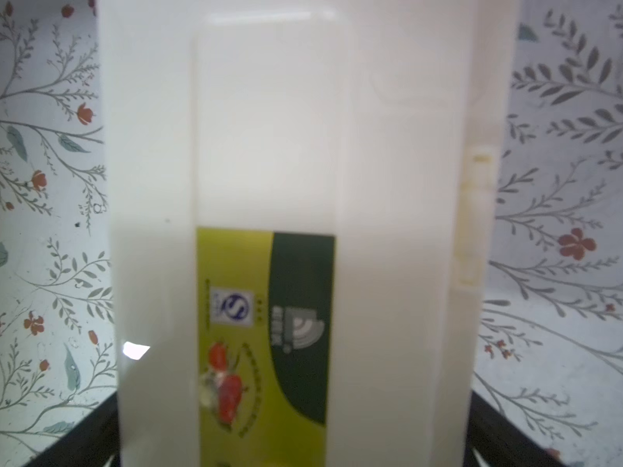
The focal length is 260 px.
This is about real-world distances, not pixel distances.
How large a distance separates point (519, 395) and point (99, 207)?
259 mm

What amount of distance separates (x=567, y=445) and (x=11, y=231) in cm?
35.2

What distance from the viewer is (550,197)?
0.131 meters

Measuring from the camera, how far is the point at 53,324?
0.557 feet

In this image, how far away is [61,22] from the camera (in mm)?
145

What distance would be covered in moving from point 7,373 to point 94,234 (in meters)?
0.129

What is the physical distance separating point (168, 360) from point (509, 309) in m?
0.156

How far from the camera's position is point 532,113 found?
128mm

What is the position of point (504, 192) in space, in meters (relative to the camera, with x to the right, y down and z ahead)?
(0.093, -0.019, 0.133)

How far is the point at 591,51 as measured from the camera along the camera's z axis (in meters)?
0.123

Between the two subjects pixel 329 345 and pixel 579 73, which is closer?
pixel 329 345

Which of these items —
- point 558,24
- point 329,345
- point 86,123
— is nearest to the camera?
point 329,345

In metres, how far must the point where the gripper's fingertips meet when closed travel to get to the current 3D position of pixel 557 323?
0.134

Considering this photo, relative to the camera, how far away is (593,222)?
131mm

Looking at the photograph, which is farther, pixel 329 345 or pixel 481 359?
pixel 481 359

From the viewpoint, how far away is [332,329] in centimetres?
7.2

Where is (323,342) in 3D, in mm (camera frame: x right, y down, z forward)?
(3, 28, 73)

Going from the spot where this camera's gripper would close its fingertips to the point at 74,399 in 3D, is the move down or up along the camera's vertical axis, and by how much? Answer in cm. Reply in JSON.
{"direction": "down", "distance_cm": 6.1}

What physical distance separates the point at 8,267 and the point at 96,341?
0.264 ft

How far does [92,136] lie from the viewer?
0.495ft

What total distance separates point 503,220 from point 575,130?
4.7 cm

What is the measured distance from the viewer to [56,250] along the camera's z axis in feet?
0.534

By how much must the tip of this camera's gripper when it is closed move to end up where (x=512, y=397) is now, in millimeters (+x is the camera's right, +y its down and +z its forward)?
(110, 31, 49)

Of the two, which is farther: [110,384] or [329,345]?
[110,384]

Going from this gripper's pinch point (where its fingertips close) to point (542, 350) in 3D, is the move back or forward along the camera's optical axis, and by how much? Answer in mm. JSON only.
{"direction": "forward", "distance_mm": 45}

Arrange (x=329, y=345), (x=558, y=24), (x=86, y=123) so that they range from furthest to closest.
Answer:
(x=86, y=123) > (x=558, y=24) > (x=329, y=345)

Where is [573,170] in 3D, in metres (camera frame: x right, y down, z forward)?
(0.121, -0.027, 0.129)
